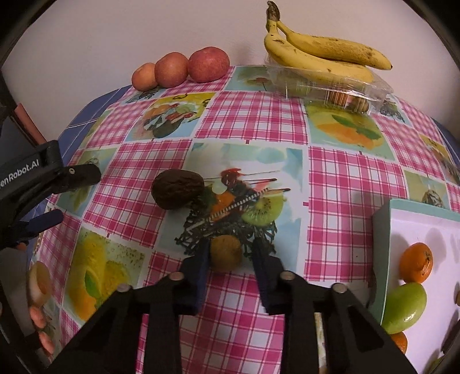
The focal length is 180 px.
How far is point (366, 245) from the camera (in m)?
0.111
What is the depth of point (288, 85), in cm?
19.4
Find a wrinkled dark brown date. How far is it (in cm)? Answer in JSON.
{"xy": [174, 187], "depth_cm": 13.4}
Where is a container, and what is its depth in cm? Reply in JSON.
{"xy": [356, 96], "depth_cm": 16.3}
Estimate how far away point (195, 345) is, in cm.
9.7
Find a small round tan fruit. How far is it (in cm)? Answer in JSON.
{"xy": [143, 79], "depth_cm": 28.6}
